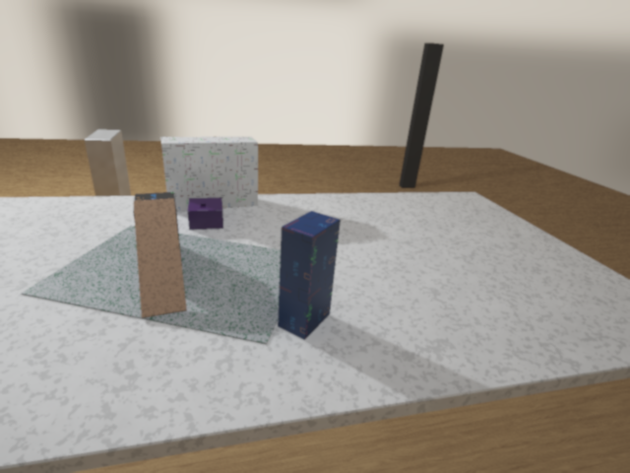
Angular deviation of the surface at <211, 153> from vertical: 0°
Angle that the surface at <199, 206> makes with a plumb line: 86°
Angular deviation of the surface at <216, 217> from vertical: 0°
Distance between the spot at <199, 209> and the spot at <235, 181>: 156 mm
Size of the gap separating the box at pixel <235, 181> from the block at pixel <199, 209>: 34 mm
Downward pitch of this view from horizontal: 26°
